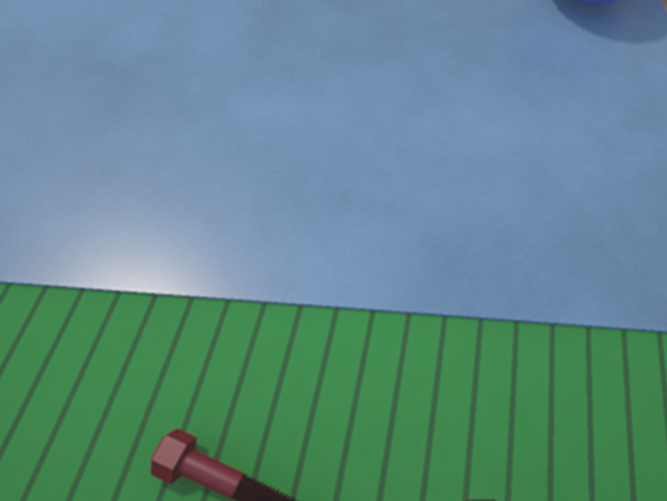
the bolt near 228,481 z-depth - 110mm
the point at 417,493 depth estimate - 116mm
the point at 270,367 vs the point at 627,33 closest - The point at 270,367
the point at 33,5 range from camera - 194mm
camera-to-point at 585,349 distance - 135mm
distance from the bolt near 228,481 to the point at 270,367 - 29mm
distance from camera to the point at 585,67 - 187mm
